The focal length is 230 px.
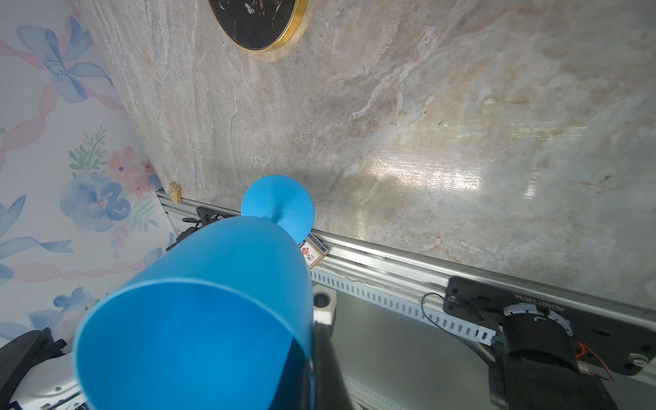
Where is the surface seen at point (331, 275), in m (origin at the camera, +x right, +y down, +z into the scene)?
(0.005, 0.138, 0.482)

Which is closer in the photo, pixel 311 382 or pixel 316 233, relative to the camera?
pixel 311 382

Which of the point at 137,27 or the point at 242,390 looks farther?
the point at 137,27

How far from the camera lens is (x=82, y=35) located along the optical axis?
50.3cm

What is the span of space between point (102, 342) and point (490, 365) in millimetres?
344

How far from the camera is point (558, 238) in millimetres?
273

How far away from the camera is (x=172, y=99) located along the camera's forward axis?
45.3 centimetres

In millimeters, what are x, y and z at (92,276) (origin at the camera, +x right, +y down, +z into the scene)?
(-646, 185, 580)

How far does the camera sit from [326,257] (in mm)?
468

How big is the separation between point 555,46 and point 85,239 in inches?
36.32

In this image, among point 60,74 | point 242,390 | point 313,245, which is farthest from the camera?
point 60,74

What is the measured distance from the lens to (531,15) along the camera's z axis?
0.670ft

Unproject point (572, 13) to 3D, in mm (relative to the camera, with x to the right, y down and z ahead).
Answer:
(189, -140, 196)

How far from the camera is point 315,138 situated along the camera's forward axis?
0.35 m

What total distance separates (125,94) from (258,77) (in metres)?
0.43

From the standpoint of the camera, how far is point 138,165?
2.105 feet

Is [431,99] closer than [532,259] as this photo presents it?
Yes

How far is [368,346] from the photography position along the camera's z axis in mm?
540

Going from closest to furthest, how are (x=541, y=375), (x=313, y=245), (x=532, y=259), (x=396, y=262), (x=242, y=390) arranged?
(x=242, y=390), (x=541, y=375), (x=532, y=259), (x=396, y=262), (x=313, y=245)

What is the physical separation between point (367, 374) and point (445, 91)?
62.9 cm

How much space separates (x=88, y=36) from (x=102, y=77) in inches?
3.31

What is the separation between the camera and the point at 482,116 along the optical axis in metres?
0.25

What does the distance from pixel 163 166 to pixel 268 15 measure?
0.51 metres
